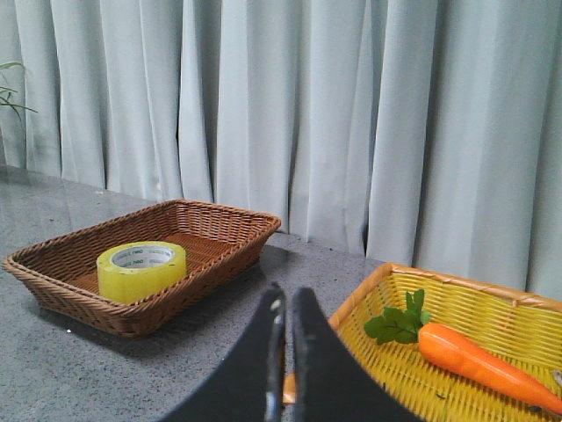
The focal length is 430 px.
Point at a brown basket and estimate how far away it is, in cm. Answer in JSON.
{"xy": [223, 239], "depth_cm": 75.0}
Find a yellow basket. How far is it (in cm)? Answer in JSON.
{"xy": [515, 324], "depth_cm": 48.3}
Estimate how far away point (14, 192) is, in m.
1.046
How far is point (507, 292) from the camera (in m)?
0.494
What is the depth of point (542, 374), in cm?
45.1
